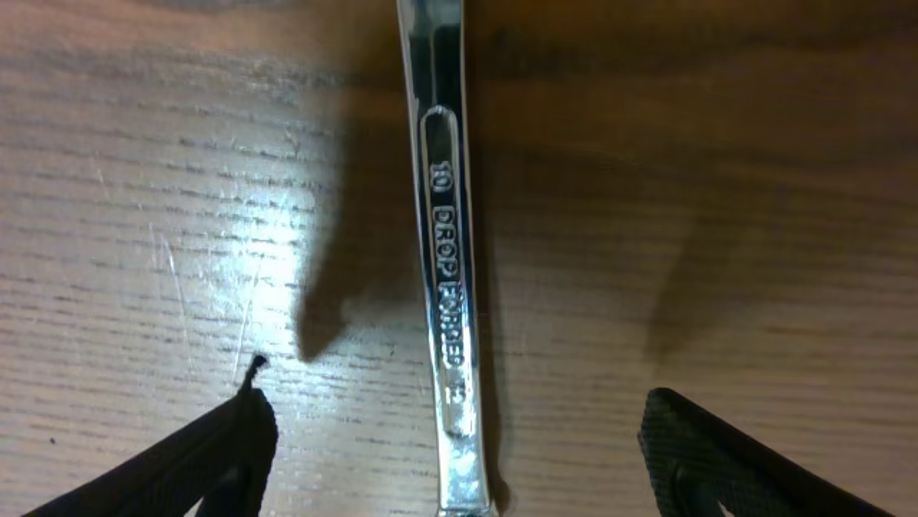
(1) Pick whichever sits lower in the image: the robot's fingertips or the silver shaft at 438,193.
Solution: The robot's fingertips.
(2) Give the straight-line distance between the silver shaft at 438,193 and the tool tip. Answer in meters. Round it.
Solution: 0.05 meters.
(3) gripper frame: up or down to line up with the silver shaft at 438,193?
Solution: Up.
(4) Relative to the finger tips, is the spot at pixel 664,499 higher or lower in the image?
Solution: Lower.
